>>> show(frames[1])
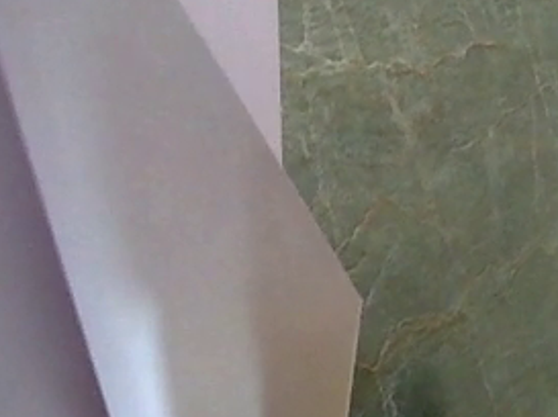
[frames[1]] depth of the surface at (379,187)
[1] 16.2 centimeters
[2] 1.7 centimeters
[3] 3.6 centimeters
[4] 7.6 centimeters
[1]
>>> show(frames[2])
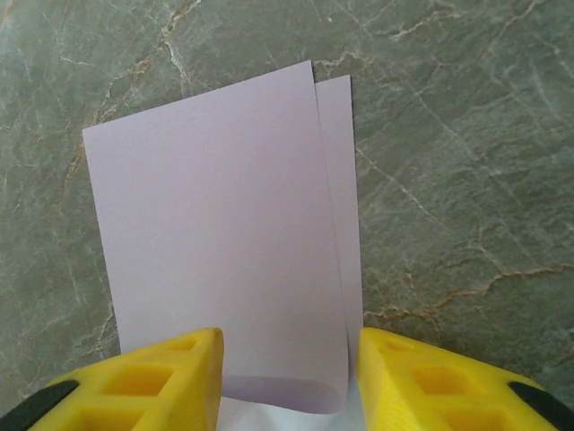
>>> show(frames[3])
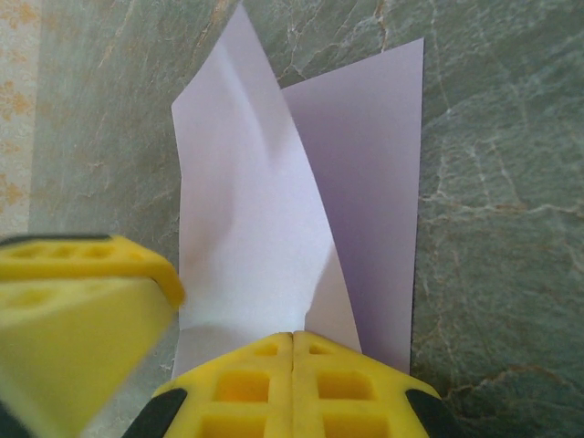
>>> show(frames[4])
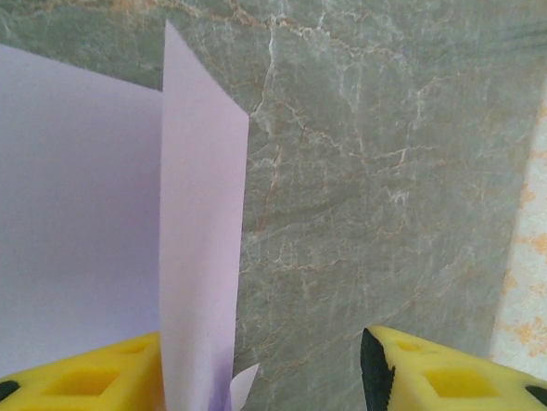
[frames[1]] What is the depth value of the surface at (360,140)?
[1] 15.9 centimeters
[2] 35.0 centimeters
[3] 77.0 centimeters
[1]
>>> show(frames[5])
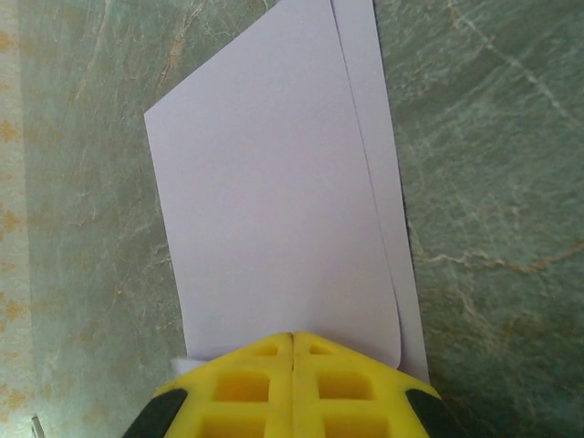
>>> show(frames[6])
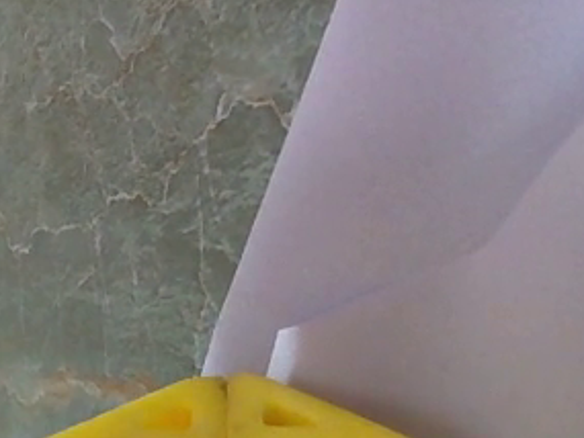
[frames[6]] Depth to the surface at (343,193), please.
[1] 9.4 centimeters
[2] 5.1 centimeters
[1]
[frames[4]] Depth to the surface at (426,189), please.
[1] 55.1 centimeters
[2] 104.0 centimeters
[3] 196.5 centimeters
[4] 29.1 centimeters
[4]
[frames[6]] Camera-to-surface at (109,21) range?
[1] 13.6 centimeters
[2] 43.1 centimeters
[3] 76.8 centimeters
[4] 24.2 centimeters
[1]
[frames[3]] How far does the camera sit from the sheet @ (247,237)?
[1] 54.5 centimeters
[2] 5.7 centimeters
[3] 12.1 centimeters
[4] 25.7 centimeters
[3]
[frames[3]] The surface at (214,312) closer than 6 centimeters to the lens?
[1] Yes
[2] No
[2]
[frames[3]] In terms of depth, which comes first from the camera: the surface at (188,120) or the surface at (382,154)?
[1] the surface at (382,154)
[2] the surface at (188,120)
[1]
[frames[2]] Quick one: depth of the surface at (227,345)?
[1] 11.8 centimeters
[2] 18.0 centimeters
[1]
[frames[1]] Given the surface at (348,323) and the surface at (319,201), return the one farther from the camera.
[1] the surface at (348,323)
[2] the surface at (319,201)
[2]
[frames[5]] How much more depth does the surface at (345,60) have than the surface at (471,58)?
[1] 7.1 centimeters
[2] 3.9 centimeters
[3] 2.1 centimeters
[3]
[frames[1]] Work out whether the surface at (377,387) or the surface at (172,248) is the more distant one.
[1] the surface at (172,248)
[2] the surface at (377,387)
[2]
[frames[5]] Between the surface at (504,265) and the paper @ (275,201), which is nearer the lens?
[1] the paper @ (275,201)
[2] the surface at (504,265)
[2]
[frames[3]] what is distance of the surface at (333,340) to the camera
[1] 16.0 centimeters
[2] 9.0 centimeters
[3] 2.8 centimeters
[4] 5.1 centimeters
[2]
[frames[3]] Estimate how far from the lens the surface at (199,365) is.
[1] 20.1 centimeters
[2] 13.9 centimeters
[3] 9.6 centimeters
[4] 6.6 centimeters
[2]
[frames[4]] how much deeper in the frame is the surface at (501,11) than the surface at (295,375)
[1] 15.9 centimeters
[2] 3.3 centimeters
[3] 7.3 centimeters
[1]
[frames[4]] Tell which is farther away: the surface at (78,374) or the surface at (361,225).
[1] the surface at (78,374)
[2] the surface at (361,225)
[2]
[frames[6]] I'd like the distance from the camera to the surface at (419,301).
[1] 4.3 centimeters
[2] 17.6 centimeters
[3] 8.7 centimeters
[3]
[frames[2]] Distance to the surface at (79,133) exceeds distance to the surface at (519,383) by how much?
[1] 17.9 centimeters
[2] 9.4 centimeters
[2]
